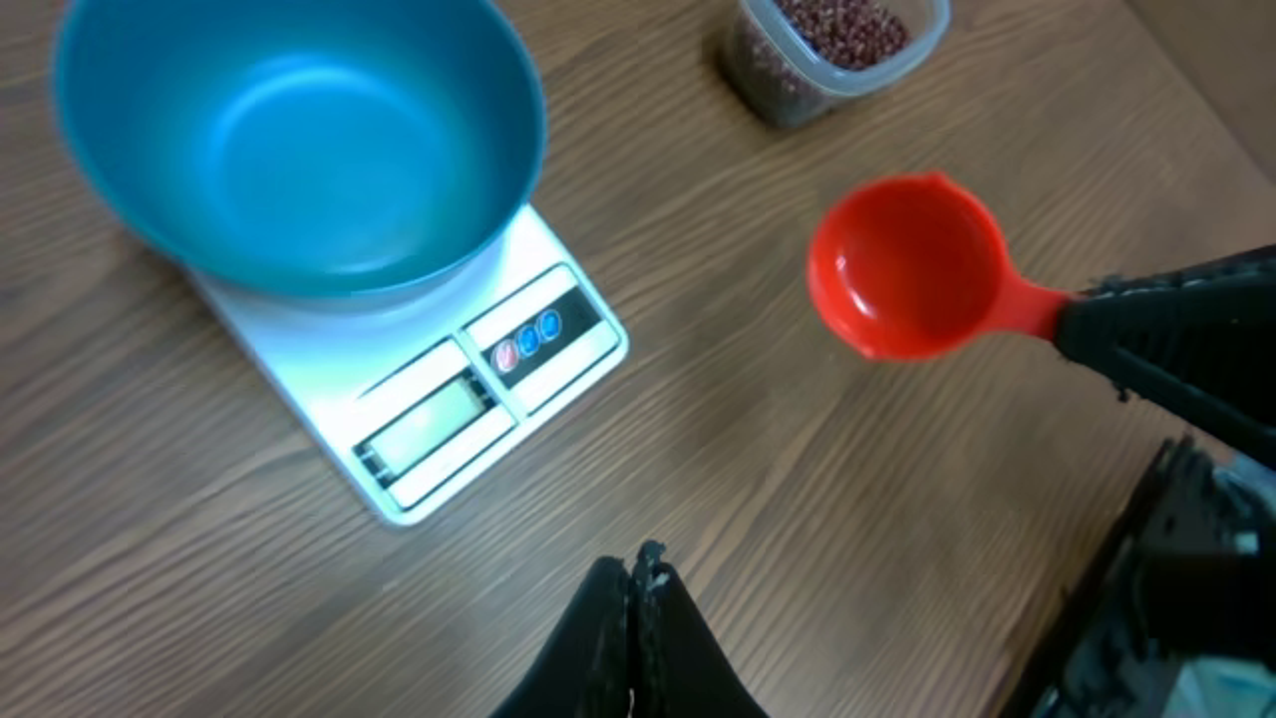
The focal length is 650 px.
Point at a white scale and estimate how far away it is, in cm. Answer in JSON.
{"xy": [423, 379], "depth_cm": 30.6}
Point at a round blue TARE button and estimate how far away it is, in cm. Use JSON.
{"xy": [529, 340], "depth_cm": 33.2}
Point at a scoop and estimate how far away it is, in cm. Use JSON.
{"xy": [914, 280], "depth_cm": 23.6}
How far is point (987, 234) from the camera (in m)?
0.212
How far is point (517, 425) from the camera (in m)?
0.321
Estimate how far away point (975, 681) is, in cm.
38.8
